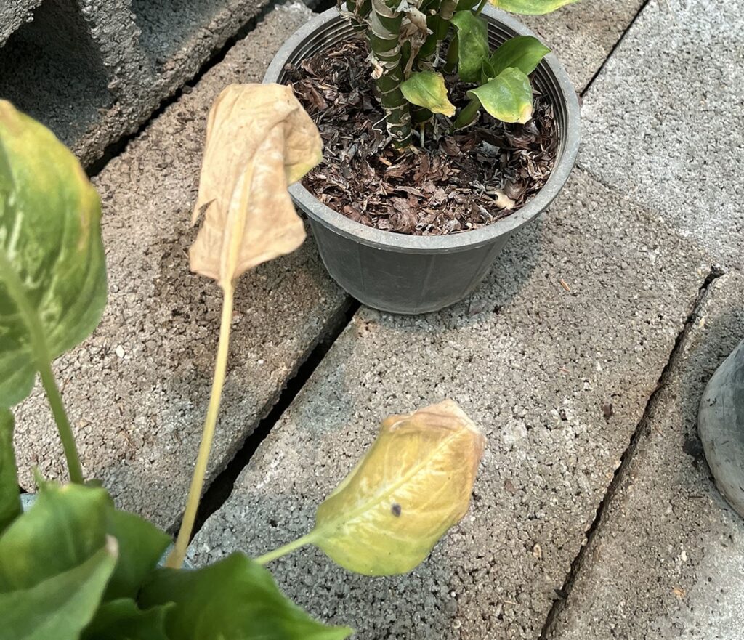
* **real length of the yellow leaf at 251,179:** 4 inches.
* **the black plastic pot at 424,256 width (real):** 7 inches.
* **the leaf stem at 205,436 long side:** 5 inches.
